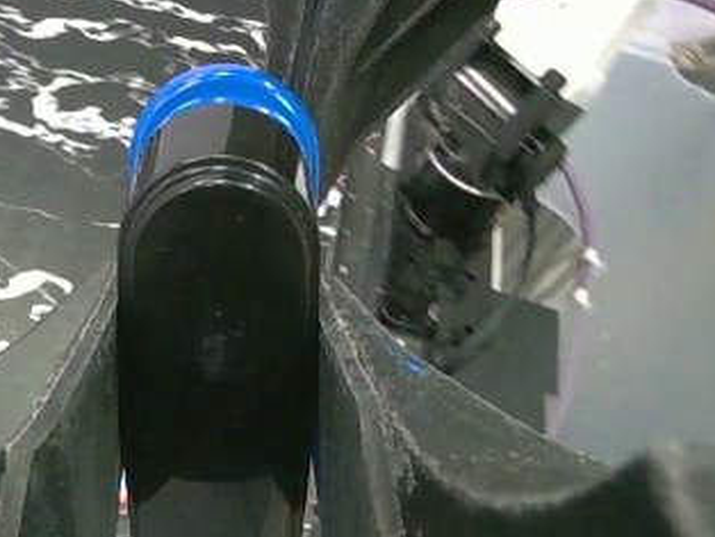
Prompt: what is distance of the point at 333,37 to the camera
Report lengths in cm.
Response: 18cm

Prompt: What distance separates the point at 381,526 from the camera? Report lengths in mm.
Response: 83mm

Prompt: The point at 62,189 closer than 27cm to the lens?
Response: no

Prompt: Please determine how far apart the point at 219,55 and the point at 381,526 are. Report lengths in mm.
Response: 606mm

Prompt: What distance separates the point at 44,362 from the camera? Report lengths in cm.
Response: 10cm

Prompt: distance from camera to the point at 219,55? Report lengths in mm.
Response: 651mm

